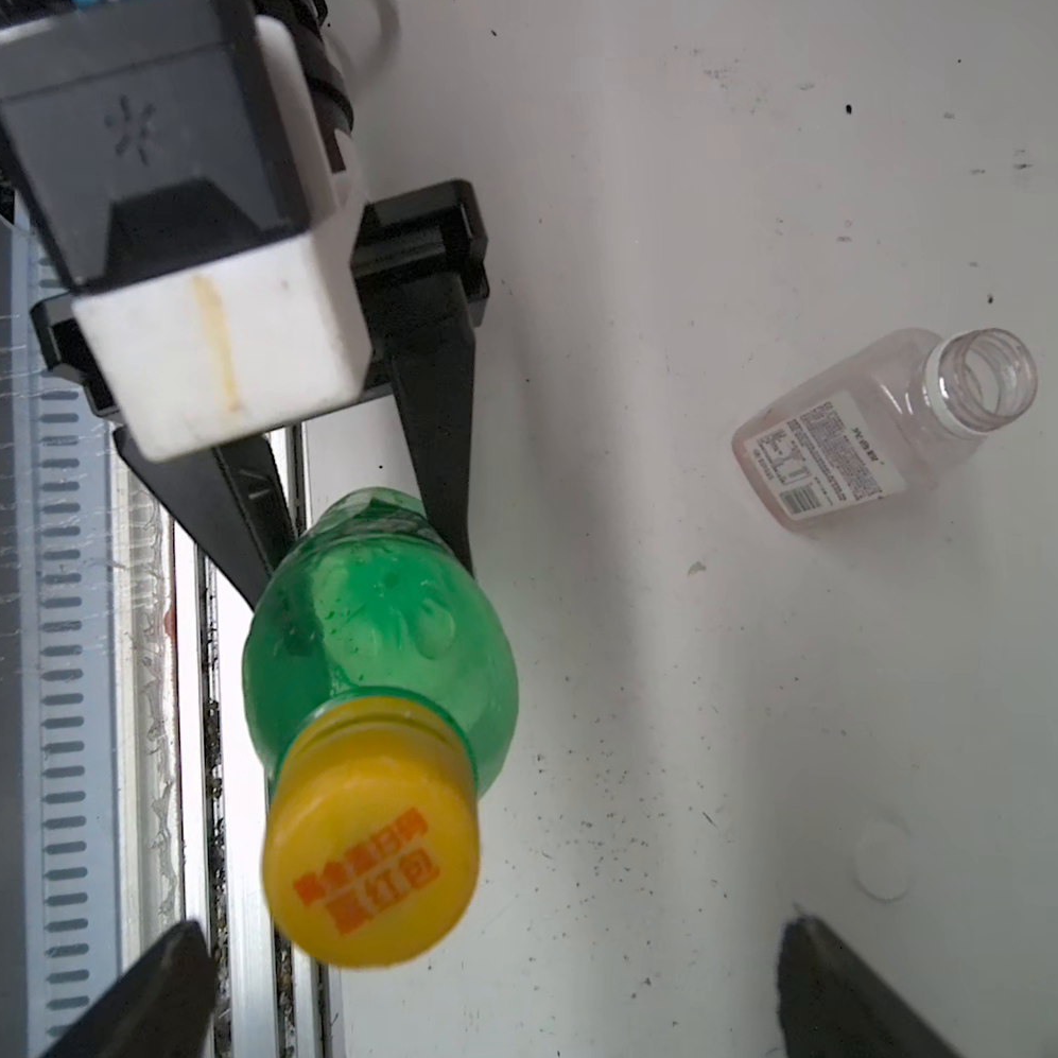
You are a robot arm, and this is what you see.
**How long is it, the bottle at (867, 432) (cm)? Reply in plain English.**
The longest side of the bottle at (867, 432) is approximately 15.0 centimetres.

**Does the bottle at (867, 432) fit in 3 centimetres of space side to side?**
No.

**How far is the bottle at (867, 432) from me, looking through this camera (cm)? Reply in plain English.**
The bottle at (867, 432) sits 32.3 centimetres from the camera.

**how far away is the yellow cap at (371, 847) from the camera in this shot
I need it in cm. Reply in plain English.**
Seen from the camera, the yellow cap at (371, 847) lies at a depth of 9.4 centimetres.

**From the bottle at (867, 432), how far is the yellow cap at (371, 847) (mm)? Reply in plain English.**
Taking depth into account, the bottle at (867, 432) and the yellow cap at (371, 847) are 306 millimetres apart.

